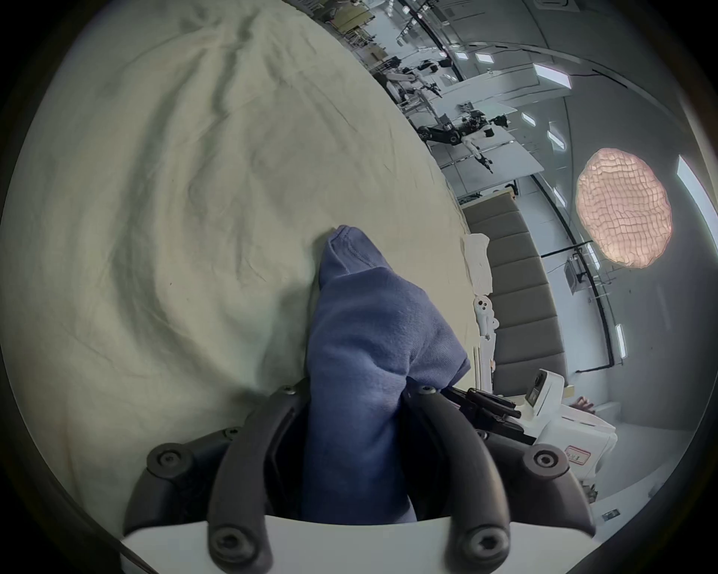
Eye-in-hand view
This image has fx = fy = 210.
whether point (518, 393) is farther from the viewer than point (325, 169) Yes
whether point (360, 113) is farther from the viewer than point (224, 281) Yes
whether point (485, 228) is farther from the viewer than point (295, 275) Yes
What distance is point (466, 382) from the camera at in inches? 14.2 in
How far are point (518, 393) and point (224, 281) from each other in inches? 41.7 in
